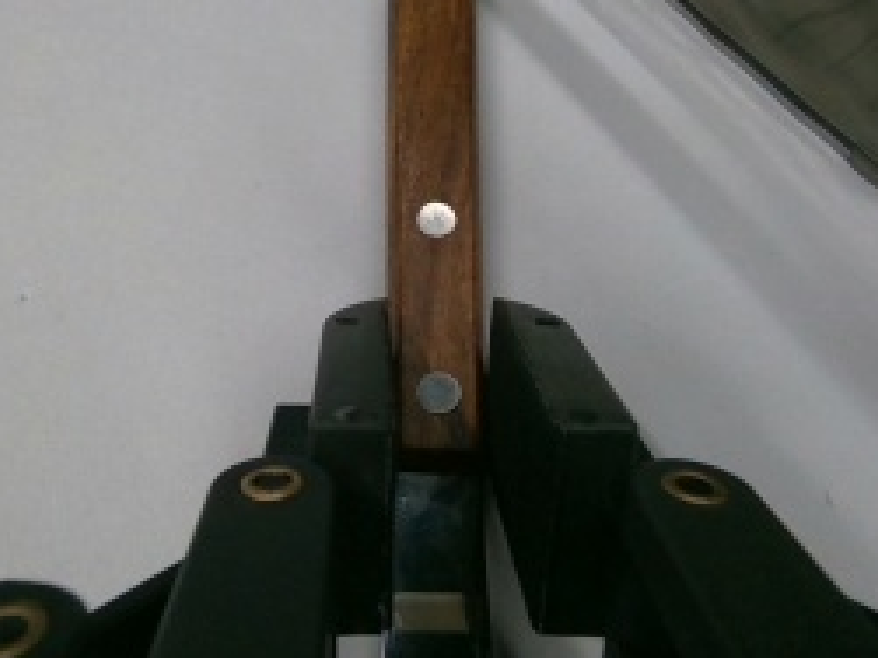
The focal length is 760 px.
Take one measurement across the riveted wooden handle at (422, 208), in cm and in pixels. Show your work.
True size ~ 1.1 cm
Edge pixels: (390, 208), (477, 208)
Size in the image = 477 - 390 = 87 px
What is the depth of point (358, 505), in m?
0.071
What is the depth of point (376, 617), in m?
0.074
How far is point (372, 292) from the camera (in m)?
0.120
